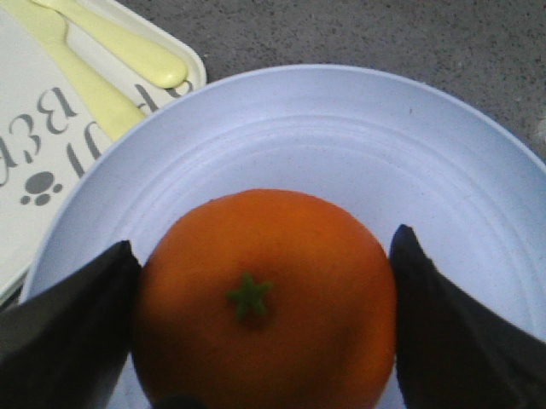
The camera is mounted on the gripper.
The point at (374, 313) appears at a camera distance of 99 mm.
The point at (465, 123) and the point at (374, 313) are 124 mm apart.
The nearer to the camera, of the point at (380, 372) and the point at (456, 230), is the point at (380, 372).
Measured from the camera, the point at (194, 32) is 258 mm away.
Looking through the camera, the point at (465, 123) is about 189 mm away.
